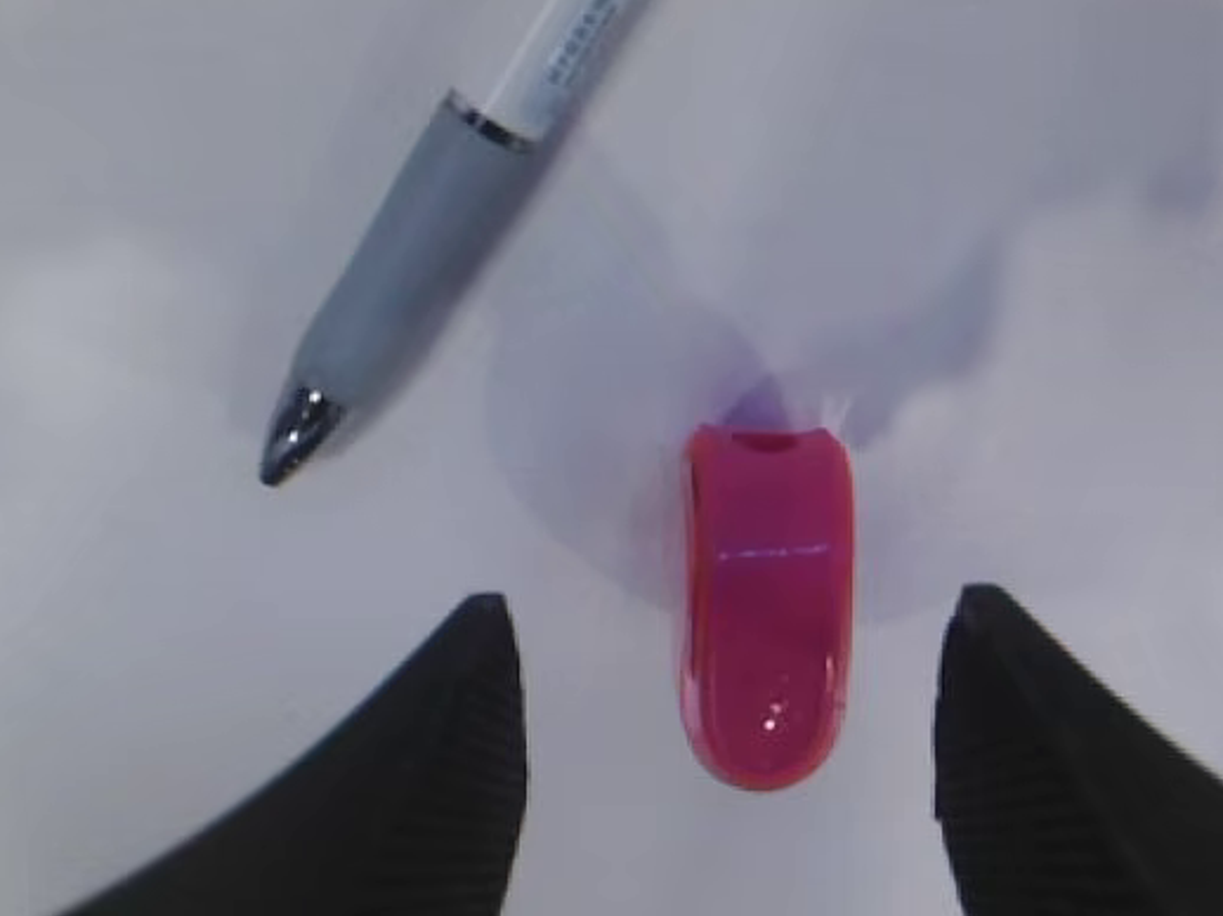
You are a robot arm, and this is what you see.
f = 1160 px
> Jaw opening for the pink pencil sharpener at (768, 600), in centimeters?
Roughly 1.8 centimeters.
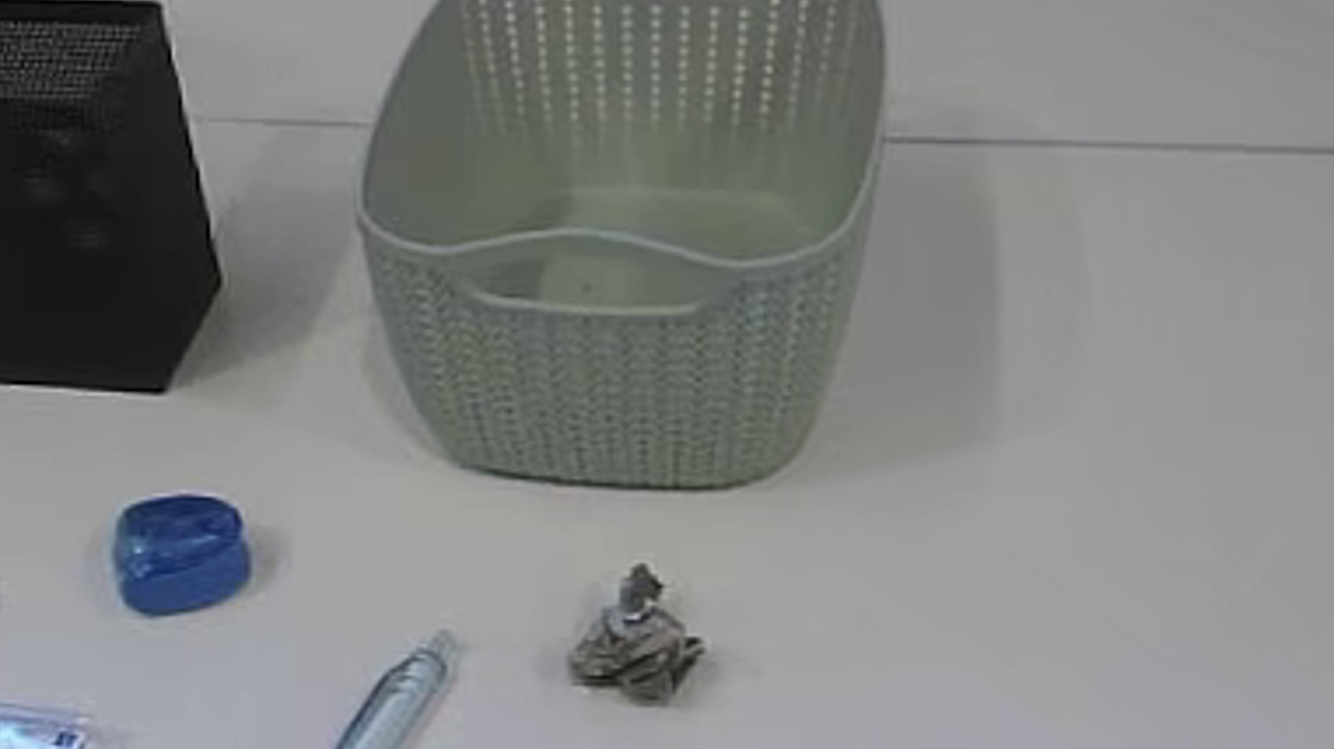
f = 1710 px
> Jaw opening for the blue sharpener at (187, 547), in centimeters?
Roughly 4.0 centimeters.
